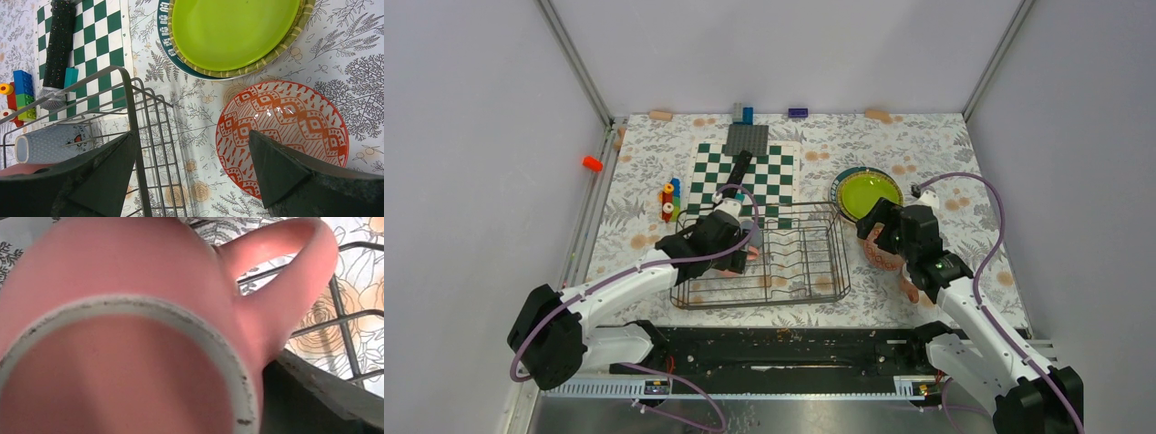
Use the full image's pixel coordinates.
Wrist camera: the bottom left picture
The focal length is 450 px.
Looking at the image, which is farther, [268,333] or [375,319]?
[375,319]

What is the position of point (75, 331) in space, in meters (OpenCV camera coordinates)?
(-0.023, 0.001, 0.088)

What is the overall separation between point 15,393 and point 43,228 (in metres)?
0.13

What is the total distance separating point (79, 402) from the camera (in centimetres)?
9.4

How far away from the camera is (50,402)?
3.64 inches

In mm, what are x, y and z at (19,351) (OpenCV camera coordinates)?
(-35, 5, 87)

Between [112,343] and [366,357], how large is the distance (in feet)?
0.59

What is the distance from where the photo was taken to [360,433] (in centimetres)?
8.0

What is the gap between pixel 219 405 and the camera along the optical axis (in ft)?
0.32

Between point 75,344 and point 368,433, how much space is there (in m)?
0.05

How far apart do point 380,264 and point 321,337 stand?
45 mm

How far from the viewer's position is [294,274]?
0.12m

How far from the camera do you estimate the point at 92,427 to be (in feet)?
0.31

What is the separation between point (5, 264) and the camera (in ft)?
0.65

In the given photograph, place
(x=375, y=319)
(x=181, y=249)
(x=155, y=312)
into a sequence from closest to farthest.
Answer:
1. (x=155, y=312)
2. (x=181, y=249)
3. (x=375, y=319)

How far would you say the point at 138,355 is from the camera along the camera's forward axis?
9.2 centimetres

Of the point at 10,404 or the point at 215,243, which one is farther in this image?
the point at 215,243

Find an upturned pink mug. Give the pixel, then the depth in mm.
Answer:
[122,372], 93 mm
